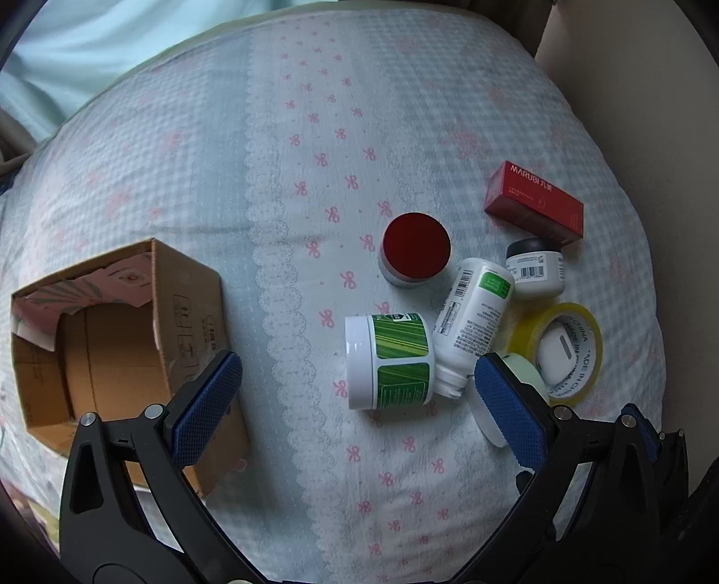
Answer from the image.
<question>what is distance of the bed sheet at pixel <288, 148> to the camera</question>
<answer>Approximately 0.256 m.</answer>
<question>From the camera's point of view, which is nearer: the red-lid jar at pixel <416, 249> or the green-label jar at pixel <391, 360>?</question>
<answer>The green-label jar.</answer>
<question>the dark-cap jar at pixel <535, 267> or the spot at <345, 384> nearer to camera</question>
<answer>The dark-cap jar at pixel <535, 267>.</answer>
